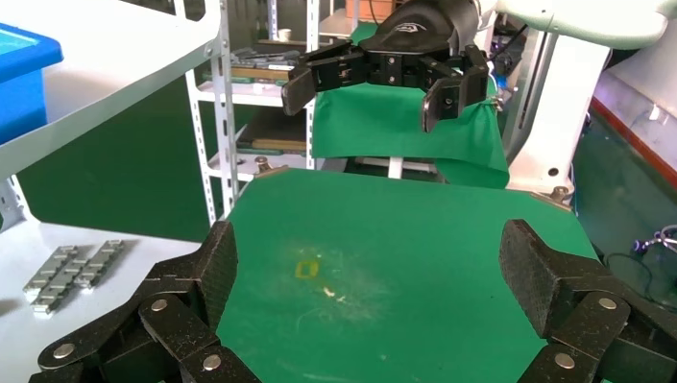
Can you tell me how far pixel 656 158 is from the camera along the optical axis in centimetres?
259.4

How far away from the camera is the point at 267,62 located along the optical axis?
5.107 ft

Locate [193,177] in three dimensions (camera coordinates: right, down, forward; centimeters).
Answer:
(-75.1, -7.4, 216.4)

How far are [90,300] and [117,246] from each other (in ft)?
0.399

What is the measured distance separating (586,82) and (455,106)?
1594mm

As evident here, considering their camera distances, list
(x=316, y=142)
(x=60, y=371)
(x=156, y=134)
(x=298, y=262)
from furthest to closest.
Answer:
1. (x=156, y=134)
2. (x=316, y=142)
3. (x=298, y=262)
4. (x=60, y=371)

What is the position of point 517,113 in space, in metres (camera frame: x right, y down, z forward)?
(0.734, -0.319, 1.726)

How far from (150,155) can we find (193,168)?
298 mm

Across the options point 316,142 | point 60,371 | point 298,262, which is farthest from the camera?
point 316,142

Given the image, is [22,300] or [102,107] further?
[22,300]

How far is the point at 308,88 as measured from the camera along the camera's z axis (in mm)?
322

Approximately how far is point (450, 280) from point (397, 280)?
0.247 ft

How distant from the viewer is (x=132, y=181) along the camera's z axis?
210.8cm

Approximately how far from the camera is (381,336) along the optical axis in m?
0.490

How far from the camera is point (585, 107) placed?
5.319ft

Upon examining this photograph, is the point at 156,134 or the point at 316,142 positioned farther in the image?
the point at 156,134

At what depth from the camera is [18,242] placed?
716 millimetres

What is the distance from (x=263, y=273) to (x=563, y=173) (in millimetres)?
1619

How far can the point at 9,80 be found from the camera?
0.275 metres

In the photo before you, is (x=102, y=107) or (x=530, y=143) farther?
(x=530, y=143)

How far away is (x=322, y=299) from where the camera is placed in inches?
20.97

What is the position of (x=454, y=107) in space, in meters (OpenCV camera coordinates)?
(0.077, -0.056, 0.277)

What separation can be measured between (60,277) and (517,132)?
1.645 m
